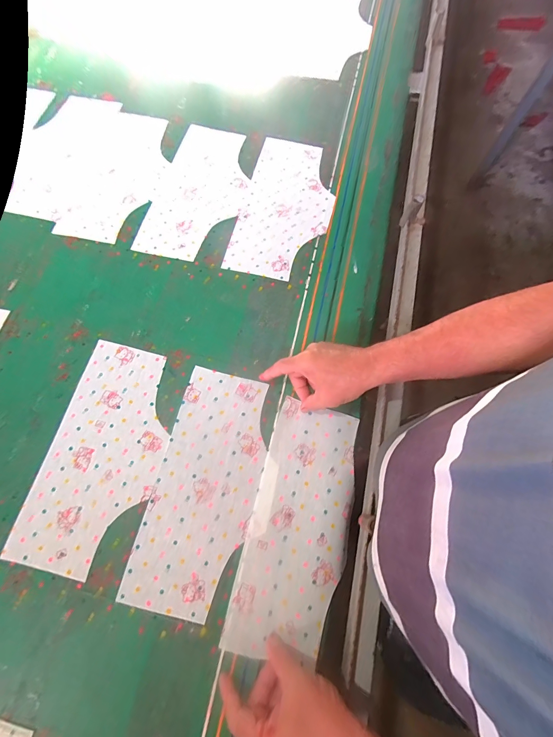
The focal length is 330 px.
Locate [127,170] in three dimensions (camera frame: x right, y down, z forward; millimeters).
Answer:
(-305, -405, 665)

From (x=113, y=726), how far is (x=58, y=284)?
0.629 meters

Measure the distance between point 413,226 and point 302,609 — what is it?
63.9 cm

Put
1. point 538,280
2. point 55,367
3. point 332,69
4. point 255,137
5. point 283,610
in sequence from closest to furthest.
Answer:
1. point 283,610
2. point 55,367
3. point 255,137
4. point 332,69
5. point 538,280

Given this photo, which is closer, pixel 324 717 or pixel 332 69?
pixel 324 717

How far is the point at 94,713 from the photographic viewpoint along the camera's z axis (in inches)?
15.04

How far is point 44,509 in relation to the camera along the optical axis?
458mm

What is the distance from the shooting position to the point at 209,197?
2.089 ft

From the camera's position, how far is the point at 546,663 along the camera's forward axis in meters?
0.180

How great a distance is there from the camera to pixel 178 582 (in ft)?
1.407

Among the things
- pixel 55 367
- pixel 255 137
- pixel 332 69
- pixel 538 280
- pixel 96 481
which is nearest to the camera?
pixel 96 481

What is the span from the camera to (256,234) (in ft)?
1.993

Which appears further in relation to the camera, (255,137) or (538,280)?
(538,280)

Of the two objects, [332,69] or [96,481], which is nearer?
[96,481]

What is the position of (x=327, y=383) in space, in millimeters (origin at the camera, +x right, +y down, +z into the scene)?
(68, 20, 432)

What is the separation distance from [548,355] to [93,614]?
0.632 metres

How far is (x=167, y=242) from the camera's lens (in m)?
0.604

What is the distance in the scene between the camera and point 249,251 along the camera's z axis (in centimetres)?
59.7

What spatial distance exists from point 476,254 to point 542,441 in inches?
69.32

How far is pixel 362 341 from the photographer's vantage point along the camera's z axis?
0.536 meters

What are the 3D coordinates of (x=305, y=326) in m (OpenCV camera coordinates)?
(0.049, -0.070, 0.539)

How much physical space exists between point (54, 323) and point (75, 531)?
329mm

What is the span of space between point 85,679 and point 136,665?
6.1cm
